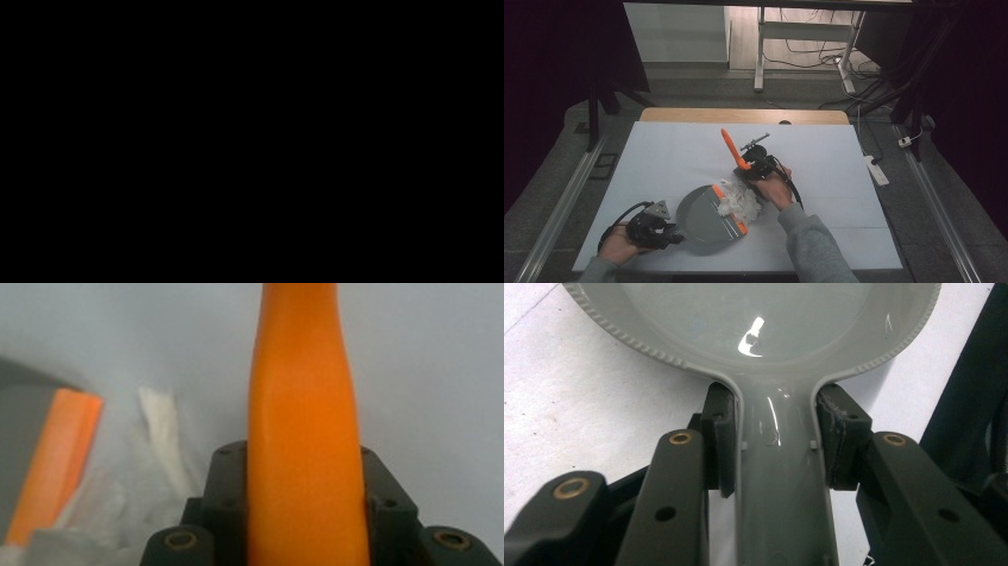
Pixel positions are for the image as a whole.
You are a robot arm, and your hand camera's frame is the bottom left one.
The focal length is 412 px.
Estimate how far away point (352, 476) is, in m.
0.081
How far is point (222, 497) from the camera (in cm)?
8.2
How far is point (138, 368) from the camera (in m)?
0.166
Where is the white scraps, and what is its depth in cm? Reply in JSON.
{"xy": [89, 529], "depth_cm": 14.4}
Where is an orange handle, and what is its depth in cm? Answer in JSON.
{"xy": [308, 461], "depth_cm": 8.1}
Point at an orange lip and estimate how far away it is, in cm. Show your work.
Location: (53, 461)
Edge pixels: (37, 526), (82, 392)
Span in pixels = sqrt((82 - 37)^2 + (526 - 392)^2) = 141 px
Physical span ≈ 5.3 cm
Distance from the camera = focal length * physical span / span in pixels = 412 * 5.3 / 141 = 15.5 cm
